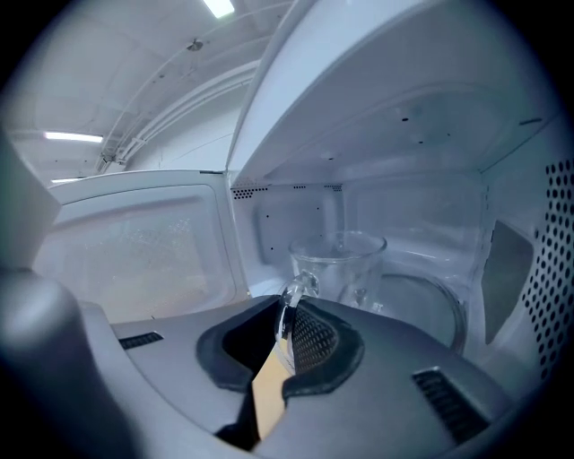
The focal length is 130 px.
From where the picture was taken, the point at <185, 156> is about 192.8cm away.
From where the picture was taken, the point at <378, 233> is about 26.0cm away.
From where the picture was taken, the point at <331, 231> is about 32.4cm away.
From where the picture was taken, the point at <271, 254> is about 26.8cm away.
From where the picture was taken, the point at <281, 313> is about 9.5cm away.
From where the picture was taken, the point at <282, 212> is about 27.0cm away.
